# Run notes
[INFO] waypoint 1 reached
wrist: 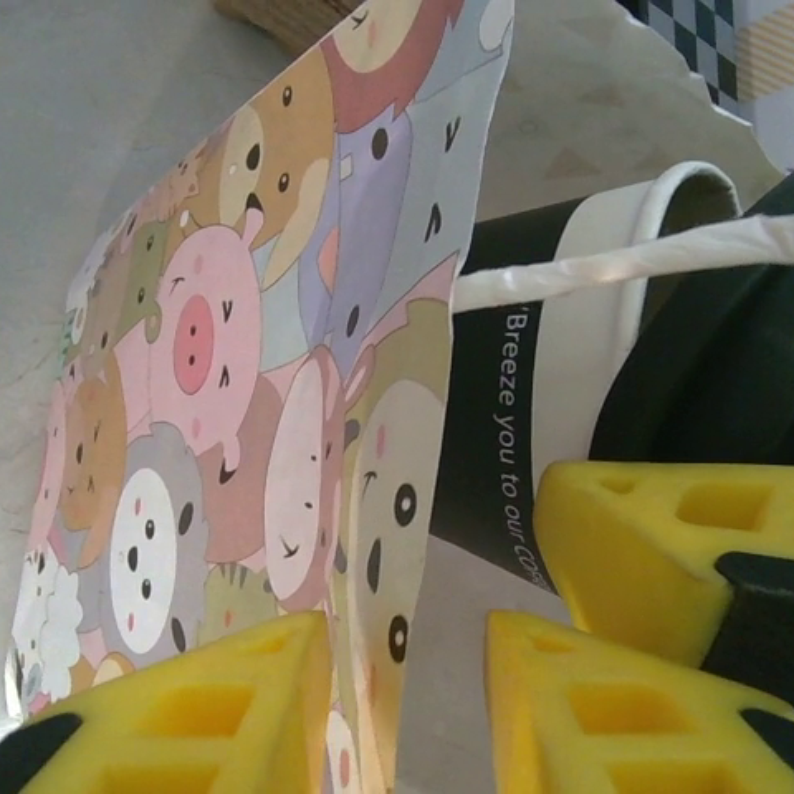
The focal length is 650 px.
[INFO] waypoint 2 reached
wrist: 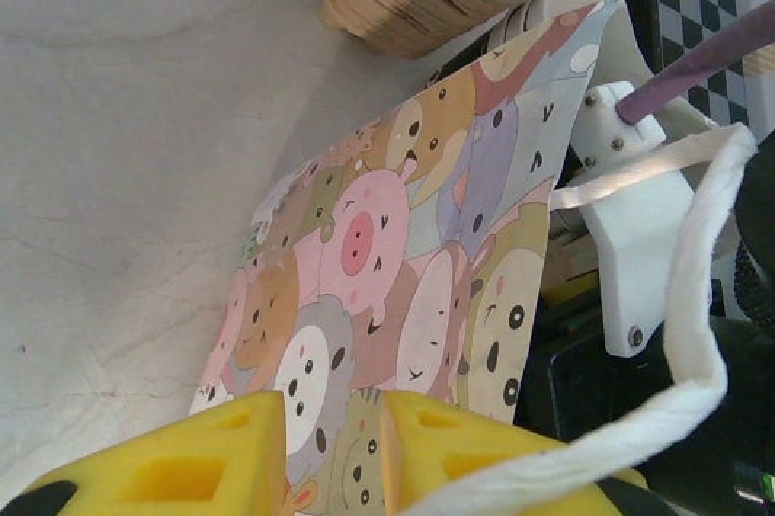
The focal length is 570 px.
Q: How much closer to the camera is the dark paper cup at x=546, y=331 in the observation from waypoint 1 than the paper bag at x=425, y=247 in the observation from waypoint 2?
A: 0.079 metres
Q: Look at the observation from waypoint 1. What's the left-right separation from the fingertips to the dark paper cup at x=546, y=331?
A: 0.023 metres to the right
